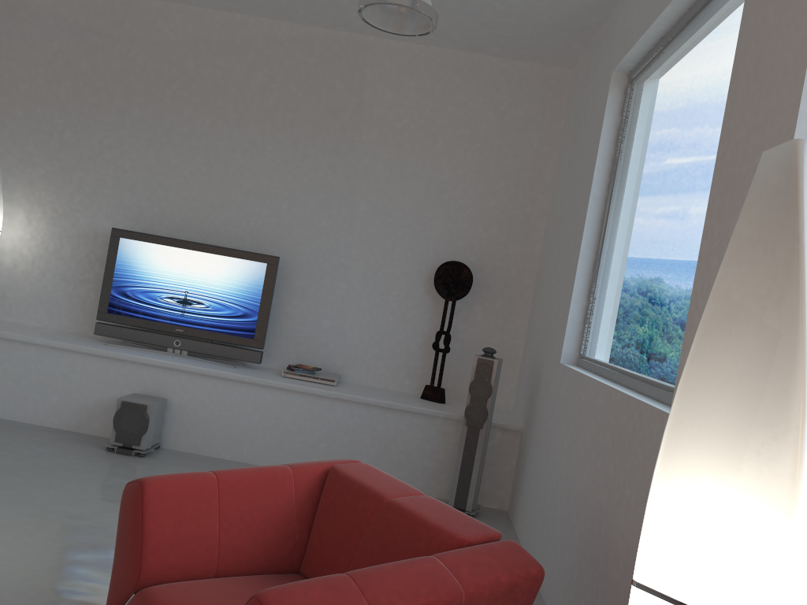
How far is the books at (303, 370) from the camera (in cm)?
556.7
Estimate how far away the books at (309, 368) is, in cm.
556.4
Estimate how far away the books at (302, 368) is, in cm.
557.0
